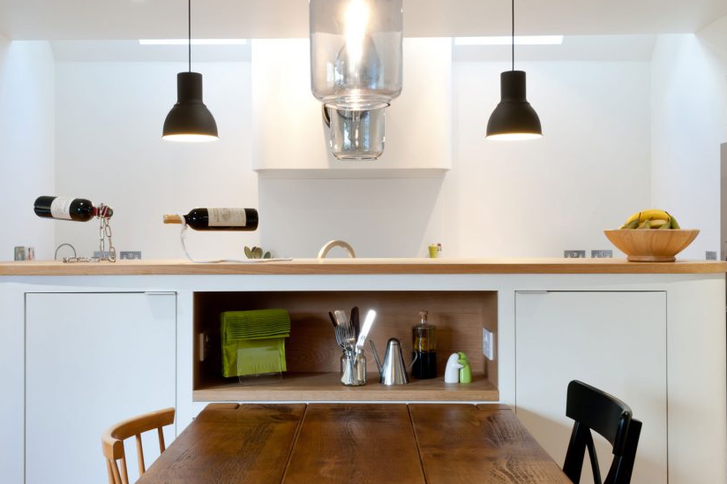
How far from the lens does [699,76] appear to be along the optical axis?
14.7ft

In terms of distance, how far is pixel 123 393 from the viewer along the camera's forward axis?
8.53 ft

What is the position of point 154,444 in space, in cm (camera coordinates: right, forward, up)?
(-73, 256, -71)

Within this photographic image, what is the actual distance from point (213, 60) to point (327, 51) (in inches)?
179

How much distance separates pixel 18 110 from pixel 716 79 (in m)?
4.25

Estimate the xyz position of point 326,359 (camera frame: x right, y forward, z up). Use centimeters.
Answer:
(-14, 289, -46)

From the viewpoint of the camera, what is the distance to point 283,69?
4864 mm

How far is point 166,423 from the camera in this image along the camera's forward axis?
200 centimetres

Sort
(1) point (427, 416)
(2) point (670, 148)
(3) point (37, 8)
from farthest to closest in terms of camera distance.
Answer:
1. (2) point (670, 148)
2. (3) point (37, 8)
3. (1) point (427, 416)

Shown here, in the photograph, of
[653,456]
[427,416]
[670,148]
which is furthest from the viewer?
[670,148]

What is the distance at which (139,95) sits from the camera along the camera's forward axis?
5480 mm

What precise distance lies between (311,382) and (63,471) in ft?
3.01

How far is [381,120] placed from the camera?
5.28 feet

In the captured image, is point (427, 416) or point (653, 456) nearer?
point (427, 416)

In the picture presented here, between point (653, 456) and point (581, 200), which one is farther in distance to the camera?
point (581, 200)

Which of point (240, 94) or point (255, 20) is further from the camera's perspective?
point (240, 94)

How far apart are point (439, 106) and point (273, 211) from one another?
57.9 inches

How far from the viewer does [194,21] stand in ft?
13.4

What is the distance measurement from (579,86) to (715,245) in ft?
6.00

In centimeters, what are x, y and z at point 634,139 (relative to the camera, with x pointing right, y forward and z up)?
(203, 552, 76)

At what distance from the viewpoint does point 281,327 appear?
2723 mm

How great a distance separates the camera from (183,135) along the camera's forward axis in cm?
342

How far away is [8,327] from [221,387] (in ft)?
2.59
